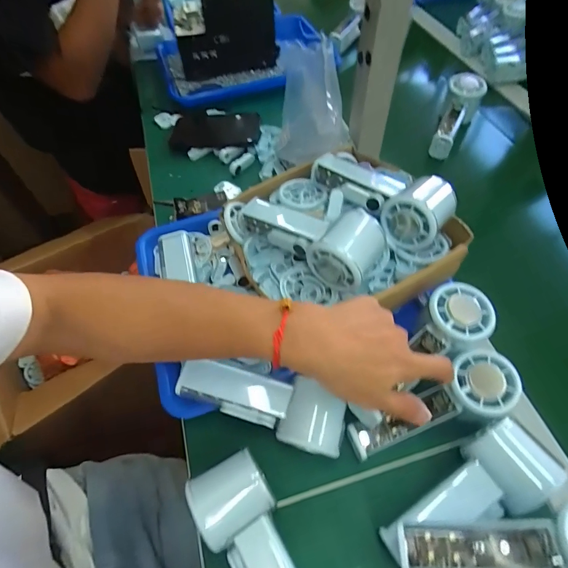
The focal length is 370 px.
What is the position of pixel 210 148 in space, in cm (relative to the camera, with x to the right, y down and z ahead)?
(-11.8, -21.7, 58.6)

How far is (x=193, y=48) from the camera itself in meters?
0.686

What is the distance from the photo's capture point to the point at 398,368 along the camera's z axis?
27.0 cm

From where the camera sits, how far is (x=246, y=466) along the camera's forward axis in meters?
0.305

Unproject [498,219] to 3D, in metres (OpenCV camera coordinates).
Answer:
(0.428, -0.128, 0.730)

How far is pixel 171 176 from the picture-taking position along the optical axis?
1.884 feet

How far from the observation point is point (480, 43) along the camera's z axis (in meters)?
0.689

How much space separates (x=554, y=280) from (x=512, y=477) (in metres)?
0.598

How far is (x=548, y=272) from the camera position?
0.737 metres

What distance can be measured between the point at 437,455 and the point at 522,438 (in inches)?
2.97

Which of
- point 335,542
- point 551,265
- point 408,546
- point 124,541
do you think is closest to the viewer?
point 408,546

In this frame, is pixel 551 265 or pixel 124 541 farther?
pixel 551 265

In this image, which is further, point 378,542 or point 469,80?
point 469,80

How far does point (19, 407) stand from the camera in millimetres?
651

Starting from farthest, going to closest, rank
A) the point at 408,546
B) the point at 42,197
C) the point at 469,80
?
the point at 42,197
the point at 469,80
the point at 408,546

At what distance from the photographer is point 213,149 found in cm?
58.5

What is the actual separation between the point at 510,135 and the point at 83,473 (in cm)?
84.2

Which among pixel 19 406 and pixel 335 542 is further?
pixel 19 406

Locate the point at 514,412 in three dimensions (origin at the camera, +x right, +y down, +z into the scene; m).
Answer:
(0.200, 0.112, 0.318)

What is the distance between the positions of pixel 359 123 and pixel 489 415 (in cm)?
37.1

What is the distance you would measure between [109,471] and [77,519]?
64mm

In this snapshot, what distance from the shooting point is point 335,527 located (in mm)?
318

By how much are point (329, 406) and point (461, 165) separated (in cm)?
58.7
